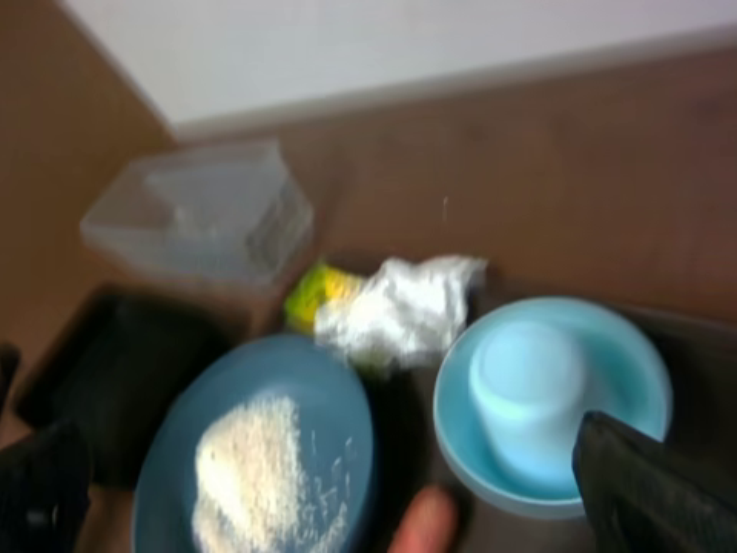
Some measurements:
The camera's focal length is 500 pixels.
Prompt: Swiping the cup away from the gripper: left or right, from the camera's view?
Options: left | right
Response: right

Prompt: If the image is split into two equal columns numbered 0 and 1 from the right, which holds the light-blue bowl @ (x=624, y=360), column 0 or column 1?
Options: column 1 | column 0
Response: column 0

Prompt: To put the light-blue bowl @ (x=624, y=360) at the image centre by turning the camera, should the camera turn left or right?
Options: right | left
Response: right

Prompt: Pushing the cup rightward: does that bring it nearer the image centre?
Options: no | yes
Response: no

